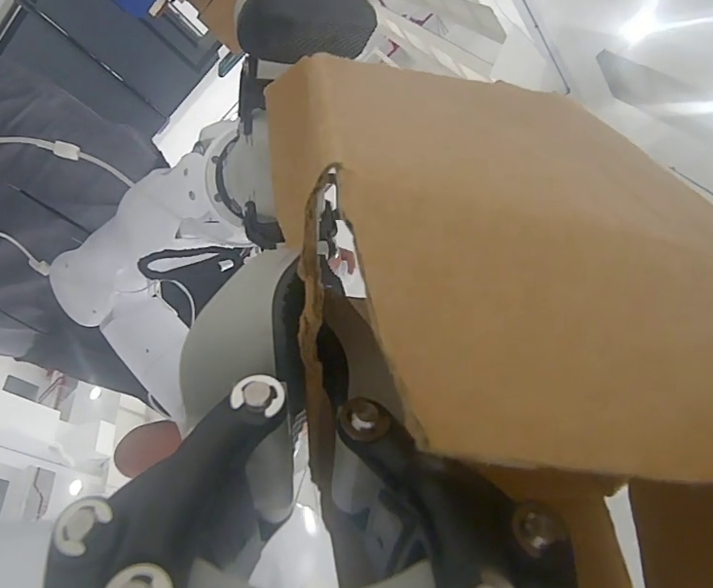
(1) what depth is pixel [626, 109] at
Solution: 17.6 ft.
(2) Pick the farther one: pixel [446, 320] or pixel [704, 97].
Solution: Pixel [704, 97].
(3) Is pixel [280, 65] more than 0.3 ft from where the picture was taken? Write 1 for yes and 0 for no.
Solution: 1
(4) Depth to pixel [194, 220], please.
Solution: 1.2 ft.
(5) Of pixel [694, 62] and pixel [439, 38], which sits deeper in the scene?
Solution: Pixel [439, 38].
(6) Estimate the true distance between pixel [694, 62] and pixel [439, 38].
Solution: 11.0 ft.
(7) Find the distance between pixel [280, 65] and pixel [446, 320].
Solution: 0.6 ft.
